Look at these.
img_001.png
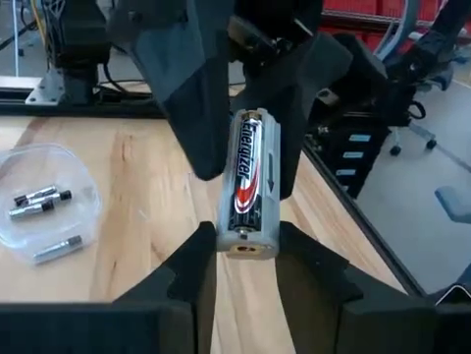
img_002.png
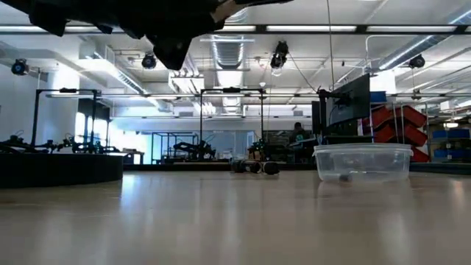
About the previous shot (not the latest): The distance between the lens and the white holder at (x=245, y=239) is 97 mm.
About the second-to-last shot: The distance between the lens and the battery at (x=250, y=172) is 109 mm.
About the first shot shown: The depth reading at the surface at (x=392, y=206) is 1951 mm.
